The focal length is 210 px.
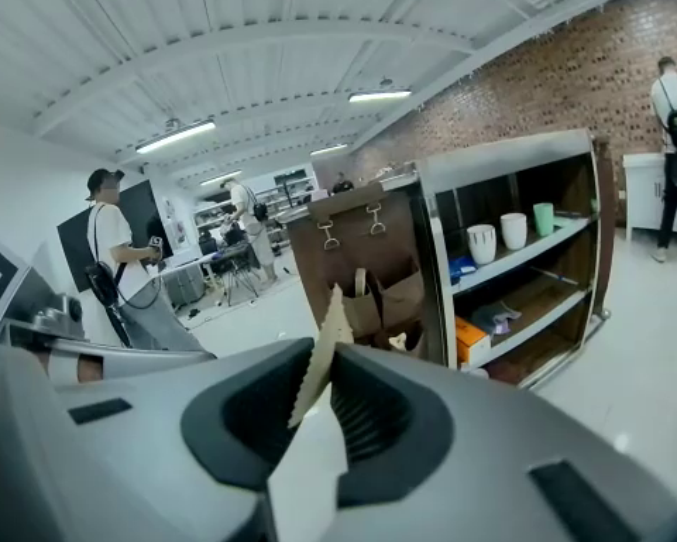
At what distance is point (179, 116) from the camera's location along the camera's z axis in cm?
214.6

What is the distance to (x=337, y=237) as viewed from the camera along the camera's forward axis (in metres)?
0.433

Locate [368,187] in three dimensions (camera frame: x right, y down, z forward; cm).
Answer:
(6.1, -16.2, 39.1)

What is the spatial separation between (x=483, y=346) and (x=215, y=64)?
3.168 meters

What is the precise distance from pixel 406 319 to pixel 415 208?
10.45 inches

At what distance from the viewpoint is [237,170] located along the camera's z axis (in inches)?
161.17

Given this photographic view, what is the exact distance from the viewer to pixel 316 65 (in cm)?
207.7

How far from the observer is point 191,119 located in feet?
7.726

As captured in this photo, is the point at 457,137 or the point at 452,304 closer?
the point at 452,304

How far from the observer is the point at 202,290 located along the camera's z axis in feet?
12.067

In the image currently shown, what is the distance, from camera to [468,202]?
0.841 m

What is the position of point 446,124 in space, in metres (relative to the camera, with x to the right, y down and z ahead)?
(1.857, -2.352, 2.850)

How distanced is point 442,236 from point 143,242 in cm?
224.0

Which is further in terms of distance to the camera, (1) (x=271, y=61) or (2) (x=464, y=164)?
(1) (x=271, y=61)

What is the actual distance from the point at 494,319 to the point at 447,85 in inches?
148.88

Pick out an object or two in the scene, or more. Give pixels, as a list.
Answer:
- packet [323,350]

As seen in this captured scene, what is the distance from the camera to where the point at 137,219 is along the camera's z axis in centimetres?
141.6

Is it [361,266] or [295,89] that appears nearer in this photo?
[361,266]
